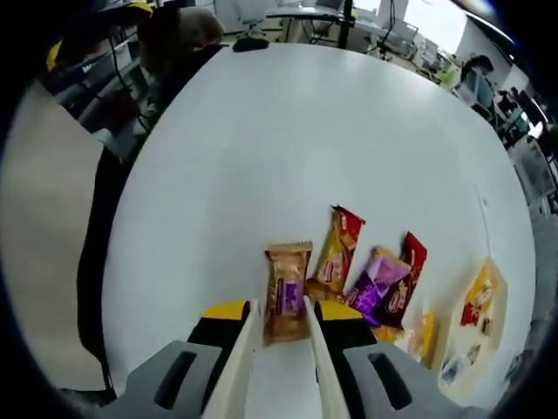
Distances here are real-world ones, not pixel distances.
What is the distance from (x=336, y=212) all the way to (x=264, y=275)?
0.085 m

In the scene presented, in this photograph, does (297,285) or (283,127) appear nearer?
(297,285)

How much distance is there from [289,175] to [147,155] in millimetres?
207

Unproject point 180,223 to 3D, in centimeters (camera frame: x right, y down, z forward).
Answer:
(-10.3, 0.8, 16.8)

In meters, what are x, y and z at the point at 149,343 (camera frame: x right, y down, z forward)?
(-0.139, 0.134, 0.120)

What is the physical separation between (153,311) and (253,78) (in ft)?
1.235

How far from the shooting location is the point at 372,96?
25.3cm

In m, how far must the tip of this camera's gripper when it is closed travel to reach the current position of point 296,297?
0.006

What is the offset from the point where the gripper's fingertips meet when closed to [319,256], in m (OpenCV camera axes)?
(0.021, -0.020, 0.029)

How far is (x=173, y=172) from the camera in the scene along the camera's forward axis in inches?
7.50

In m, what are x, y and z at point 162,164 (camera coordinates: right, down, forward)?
(-0.155, -0.066, 0.196)

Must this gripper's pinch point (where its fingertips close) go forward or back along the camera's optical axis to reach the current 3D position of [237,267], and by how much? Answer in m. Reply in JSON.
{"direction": "forward", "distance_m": 0.026}

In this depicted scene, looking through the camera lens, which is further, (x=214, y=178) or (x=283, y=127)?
(x=283, y=127)

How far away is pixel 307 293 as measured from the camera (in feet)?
0.455

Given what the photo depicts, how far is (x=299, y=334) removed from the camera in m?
0.123

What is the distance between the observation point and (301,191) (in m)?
0.179

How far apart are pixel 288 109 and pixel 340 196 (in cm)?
14.7

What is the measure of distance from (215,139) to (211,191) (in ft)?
0.251

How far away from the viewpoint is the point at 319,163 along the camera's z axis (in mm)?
192

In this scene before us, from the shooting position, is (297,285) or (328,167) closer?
(297,285)

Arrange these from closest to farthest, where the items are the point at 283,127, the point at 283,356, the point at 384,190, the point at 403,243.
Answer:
1. the point at 283,356
2. the point at 403,243
3. the point at 384,190
4. the point at 283,127

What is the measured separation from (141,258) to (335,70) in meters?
0.459

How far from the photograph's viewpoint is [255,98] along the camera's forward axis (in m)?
0.239

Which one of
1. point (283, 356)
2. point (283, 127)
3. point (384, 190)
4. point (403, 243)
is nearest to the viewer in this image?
point (283, 356)

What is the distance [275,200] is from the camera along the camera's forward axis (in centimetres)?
17.6

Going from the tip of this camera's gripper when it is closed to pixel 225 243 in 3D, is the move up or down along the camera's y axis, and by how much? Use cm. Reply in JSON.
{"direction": "up", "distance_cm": 3.0}

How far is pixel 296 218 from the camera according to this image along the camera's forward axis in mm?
170
